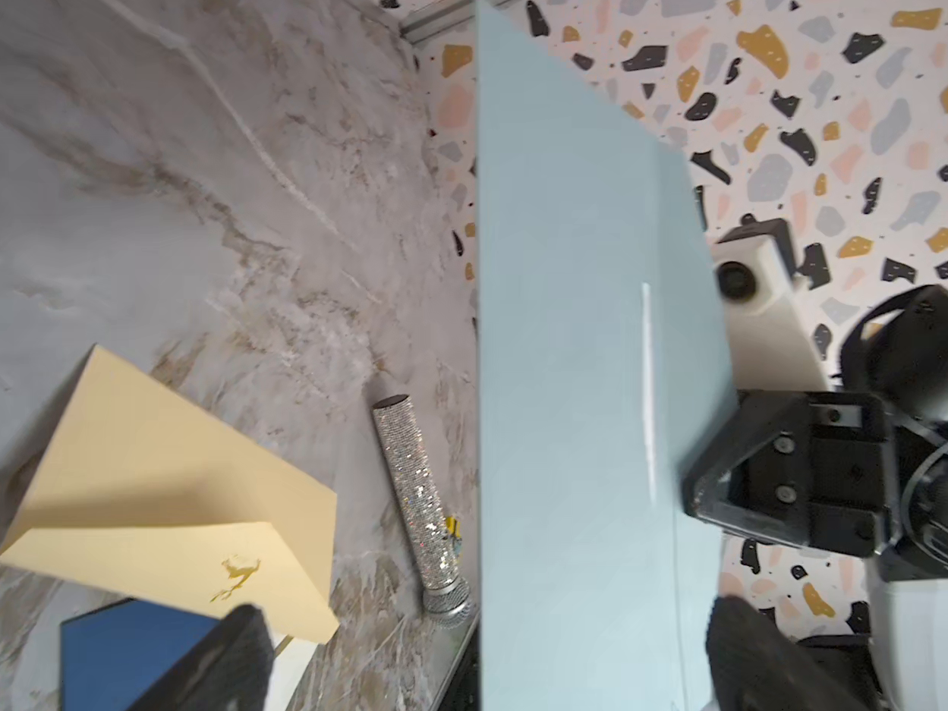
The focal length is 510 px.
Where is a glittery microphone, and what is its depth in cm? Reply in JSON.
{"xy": [446, 590], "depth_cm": 51.2}
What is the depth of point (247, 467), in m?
0.357
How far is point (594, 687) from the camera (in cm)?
15.6
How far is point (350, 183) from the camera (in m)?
0.526
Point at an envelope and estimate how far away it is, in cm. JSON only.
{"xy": [162, 511], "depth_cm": 29.3}
